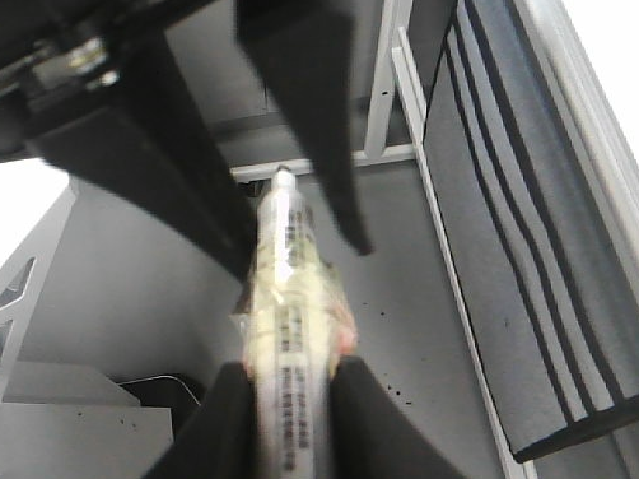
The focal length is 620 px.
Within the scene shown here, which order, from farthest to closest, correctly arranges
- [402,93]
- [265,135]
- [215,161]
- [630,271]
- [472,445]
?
1. [265,135]
2. [472,445]
3. [402,93]
4. [630,271]
5. [215,161]

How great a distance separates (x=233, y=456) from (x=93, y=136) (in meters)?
0.07

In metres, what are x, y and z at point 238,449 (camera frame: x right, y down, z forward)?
(-0.011, 0.029, 0.087)

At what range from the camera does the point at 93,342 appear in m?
1.11

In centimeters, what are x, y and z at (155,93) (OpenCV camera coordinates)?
(-3.5, -3.1, 13.1)

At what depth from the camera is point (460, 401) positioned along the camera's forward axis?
108.0 centimetres

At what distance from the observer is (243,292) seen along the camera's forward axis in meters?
0.14

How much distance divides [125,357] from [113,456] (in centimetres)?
40.5

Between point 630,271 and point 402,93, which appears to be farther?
point 402,93

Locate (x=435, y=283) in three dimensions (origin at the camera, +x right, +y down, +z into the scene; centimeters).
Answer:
(21.6, 8.1, 116.7)

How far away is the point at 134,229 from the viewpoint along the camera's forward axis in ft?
3.98

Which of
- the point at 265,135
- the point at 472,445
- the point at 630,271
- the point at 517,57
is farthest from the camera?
the point at 265,135

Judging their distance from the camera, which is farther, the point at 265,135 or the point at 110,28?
the point at 265,135

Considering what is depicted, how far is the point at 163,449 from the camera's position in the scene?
2.754ft

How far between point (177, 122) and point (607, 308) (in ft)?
1.16

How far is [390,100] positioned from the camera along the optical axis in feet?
3.38

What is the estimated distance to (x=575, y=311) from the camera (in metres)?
0.45

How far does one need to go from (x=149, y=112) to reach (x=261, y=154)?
3.727 ft

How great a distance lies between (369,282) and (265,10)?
1.07 m

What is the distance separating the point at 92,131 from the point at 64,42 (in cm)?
1.6

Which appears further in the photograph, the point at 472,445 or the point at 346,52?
the point at 472,445

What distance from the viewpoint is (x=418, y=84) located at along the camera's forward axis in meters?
0.82

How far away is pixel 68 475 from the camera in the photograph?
0.62 m
